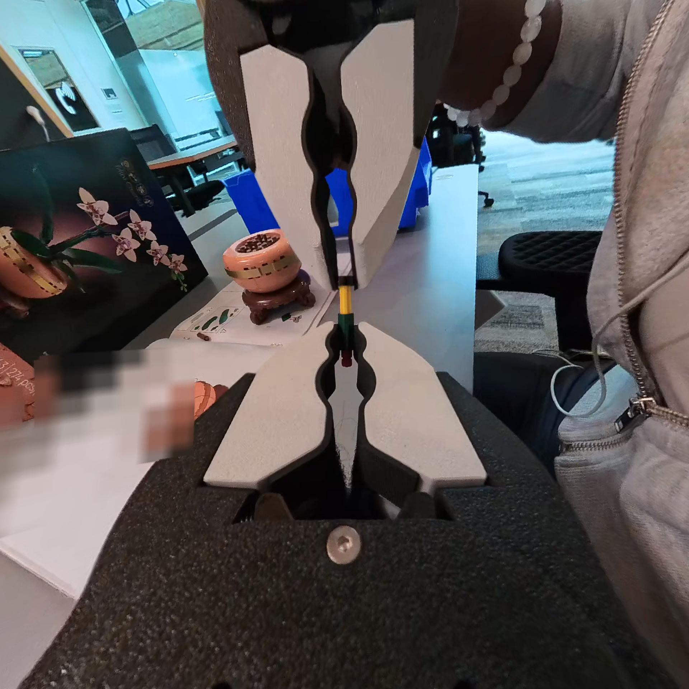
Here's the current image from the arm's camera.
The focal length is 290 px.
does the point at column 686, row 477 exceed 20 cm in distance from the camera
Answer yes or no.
No
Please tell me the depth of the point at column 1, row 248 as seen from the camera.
About 24.4 cm
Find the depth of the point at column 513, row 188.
About 235.4 cm
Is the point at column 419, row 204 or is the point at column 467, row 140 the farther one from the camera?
The point at column 467, row 140
